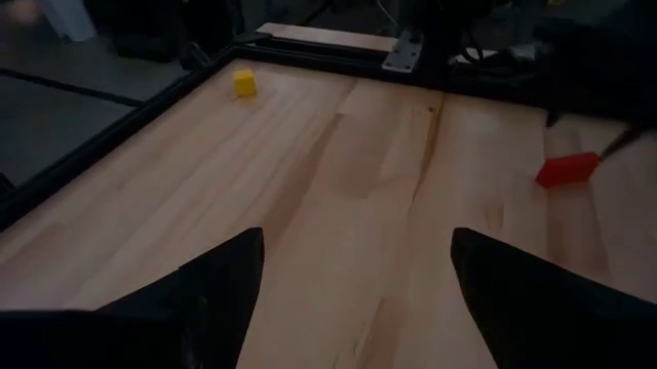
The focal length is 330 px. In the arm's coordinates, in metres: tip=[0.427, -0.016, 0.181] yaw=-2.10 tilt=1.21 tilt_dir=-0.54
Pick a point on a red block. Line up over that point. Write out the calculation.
Red block: at (569, 169)
Where the gripper would land: below the image
Error right in the image ≈ 0.255 m
Error up in the image ≈ 0.216 m
Image right, in the arm's axes = (cos(yaw), sin(yaw)) = (cos(-2.10), sin(-2.10)) = (-0.505, -0.863)
Image up, in the arm's axes = (-sin(yaw), cos(yaw)) = (0.863, -0.505)
Move = error right × image right + error up × image up = 0.255 × (-0.505, -0.863) + 0.216 × (0.863, -0.505) = (0.058, -0.329) m
Target = tip + move = (0.427, -0.016) + (0.058, -0.329) = (0.485, -0.345) m
Distance to move = √(0.058² + (-0.329)²) = 0.334 m
Already lined up (within 0.02 m)? 0.334 ≥ 0.02, so no
